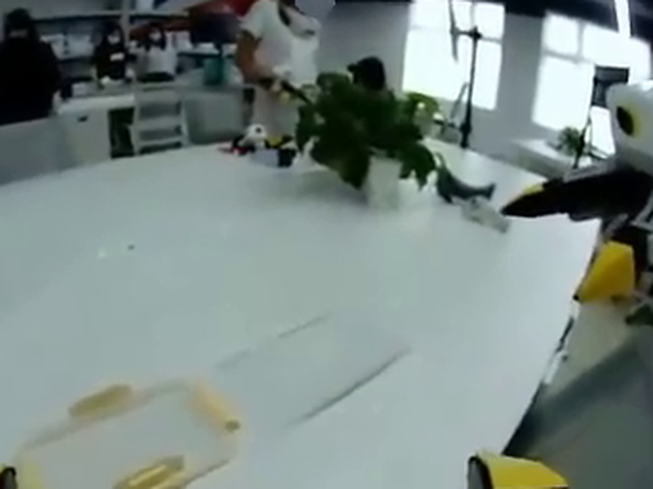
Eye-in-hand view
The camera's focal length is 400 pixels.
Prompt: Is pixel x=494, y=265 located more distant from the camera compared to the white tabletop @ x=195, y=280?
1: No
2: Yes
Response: 2

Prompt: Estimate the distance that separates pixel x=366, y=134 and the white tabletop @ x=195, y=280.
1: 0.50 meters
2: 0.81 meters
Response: 1

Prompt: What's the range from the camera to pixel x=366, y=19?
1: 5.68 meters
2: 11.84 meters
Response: 1

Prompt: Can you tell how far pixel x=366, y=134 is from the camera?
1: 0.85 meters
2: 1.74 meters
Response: 1

